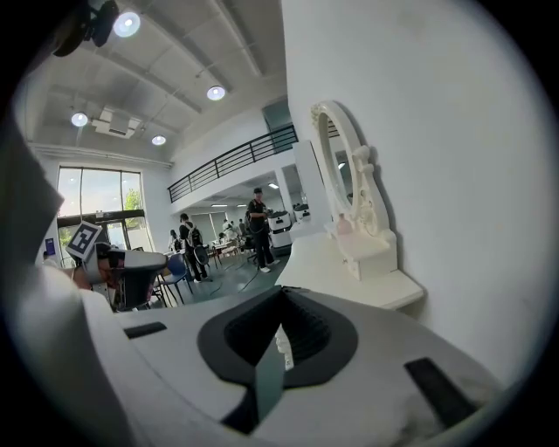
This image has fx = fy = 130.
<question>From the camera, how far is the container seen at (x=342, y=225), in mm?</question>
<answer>~634 mm.</answer>
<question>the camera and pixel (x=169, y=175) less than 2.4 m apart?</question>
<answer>No.</answer>
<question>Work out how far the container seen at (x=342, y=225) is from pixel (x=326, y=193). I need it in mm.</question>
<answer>~1090 mm.</answer>
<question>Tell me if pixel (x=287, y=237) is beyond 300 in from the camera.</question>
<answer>No.</answer>
